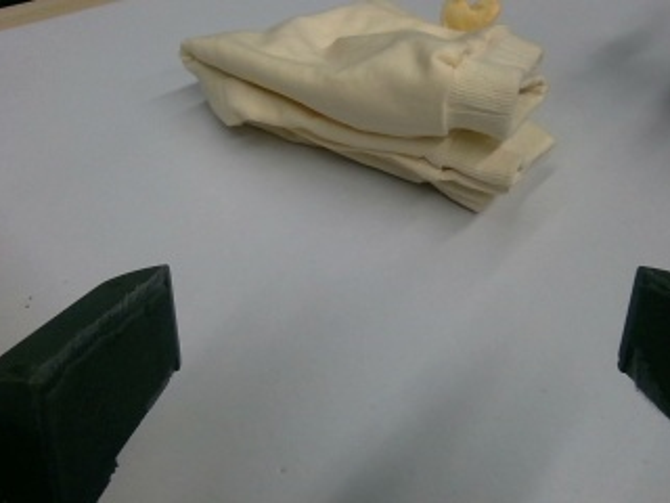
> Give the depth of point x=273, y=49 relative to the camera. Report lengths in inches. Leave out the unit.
10.3
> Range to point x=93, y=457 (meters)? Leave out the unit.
0.065
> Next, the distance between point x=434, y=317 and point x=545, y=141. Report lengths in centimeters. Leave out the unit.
13.0
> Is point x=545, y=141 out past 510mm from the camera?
No.
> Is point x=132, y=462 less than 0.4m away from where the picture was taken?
Yes.
